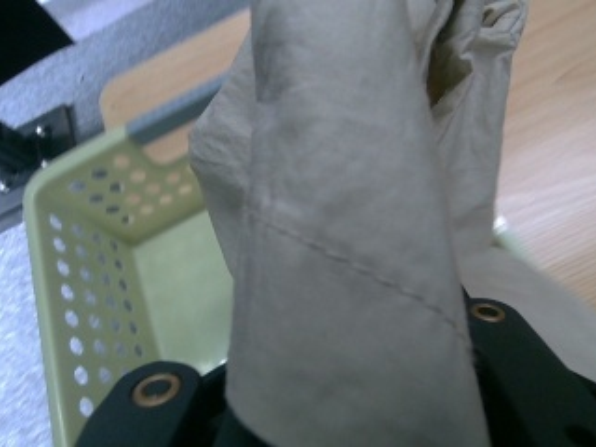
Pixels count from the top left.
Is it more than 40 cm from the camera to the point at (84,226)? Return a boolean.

false

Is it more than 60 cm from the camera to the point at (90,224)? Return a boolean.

false

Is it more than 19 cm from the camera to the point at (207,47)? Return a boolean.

true

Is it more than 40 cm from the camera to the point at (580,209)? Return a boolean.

false

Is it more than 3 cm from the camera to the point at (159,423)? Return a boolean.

true

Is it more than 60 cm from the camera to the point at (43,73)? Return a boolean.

true

